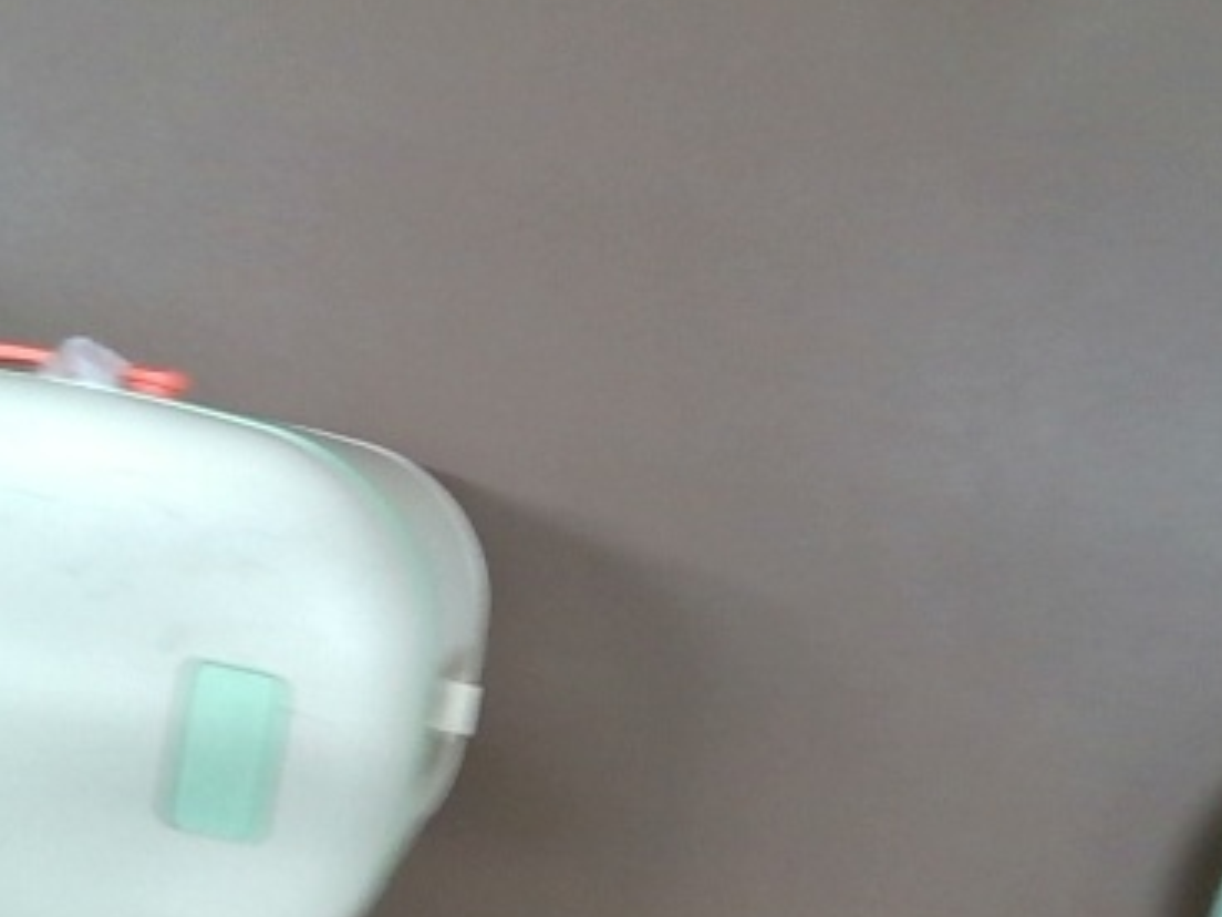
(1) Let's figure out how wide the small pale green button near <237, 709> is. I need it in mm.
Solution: roughly 26 mm
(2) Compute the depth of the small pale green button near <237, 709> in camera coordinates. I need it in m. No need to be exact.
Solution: The camera is 0.32 m from the small pale green button near <237, 709>.
